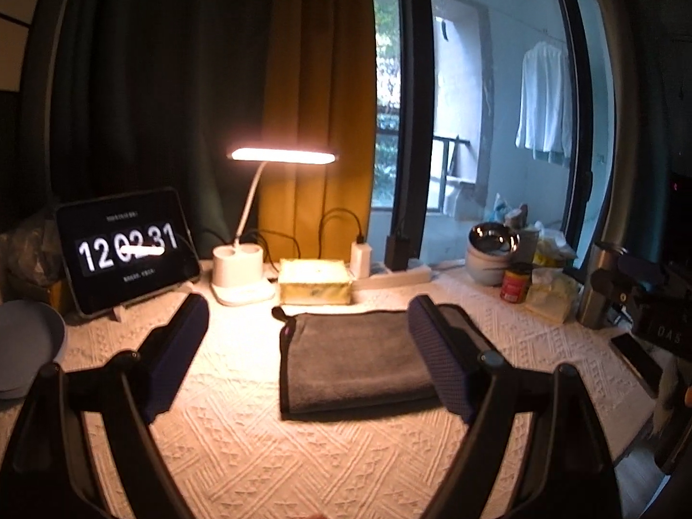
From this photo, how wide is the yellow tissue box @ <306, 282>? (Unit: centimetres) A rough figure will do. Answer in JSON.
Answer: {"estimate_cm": 12}
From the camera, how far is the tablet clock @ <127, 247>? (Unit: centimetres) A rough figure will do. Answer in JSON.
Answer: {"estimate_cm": 43}
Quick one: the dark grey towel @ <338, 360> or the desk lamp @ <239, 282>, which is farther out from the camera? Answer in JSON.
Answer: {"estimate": "desk lamp"}
